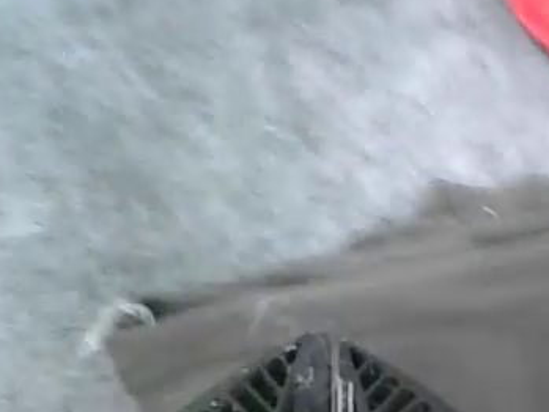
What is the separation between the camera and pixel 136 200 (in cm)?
19.4

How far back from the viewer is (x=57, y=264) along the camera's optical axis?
0.196 metres

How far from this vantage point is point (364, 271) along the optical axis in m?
0.191

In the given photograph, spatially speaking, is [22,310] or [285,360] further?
[22,310]

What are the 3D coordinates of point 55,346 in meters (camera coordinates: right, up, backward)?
(-0.057, -0.038, -0.198)

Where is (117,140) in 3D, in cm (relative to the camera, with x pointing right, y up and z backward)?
(-4.0, 1.7, -19.2)

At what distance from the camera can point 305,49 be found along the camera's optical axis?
0.190 m

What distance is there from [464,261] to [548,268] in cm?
2.3

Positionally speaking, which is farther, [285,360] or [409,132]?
[409,132]

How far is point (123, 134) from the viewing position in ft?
0.631

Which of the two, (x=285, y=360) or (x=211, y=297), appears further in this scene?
(x=211, y=297)

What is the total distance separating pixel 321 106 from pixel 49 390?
0.106 m

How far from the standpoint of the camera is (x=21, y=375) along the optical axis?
199mm

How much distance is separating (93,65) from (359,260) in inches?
3.33

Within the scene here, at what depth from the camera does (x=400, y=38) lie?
189 mm

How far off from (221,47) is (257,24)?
11 mm

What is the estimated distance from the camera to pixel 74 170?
193 mm

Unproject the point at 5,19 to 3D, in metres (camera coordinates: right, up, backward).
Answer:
(-0.065, 0.046, -0.190)

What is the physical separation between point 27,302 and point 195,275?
0.043m

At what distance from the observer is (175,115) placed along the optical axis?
19.2 centimetres

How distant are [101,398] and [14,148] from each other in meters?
0.069
